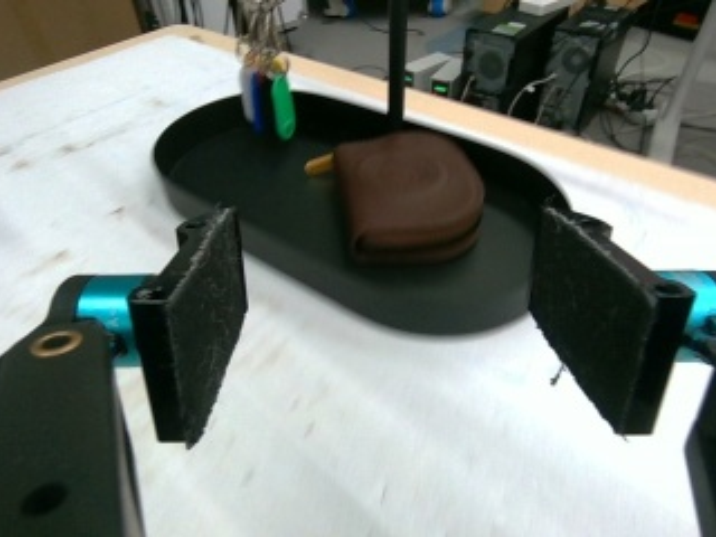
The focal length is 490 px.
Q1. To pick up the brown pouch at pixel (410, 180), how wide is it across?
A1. 8.3 cm

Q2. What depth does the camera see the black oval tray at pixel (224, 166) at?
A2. 37.6 cm

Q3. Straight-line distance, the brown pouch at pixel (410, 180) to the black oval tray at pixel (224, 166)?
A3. 15.6 cm

